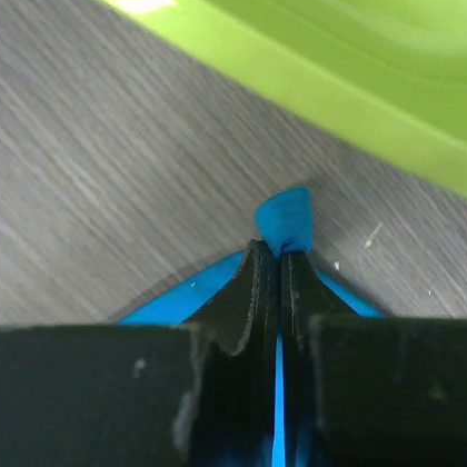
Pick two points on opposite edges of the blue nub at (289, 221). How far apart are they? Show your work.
Real size: about 1.9 cm
Endpoints: (257, 226), (312, 218)
Size in the image = sqrt((312 - 257)^2 + (226 - 218)^2) = 56 px
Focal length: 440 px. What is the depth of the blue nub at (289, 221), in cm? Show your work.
Depth = focal length * real size / size in the image = 440 * 1.9 / 56 = 14.9 cm
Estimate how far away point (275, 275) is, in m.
0.13
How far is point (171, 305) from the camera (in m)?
0.16
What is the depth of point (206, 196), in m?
0.15
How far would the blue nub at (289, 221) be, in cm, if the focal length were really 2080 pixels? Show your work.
Depth = focal length * real size / size in the image = 2080 * 1.9 / 56 = 70.6 cm
